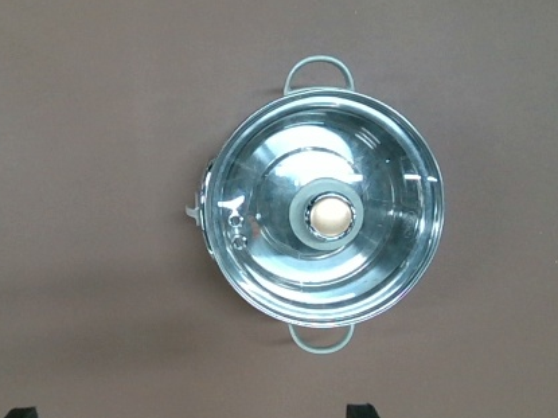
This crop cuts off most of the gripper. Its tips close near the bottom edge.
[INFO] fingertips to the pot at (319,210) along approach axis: 0.31 m
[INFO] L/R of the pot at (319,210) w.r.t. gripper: right
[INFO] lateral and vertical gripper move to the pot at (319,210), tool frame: right by 0.10 m, up by 0.04 m
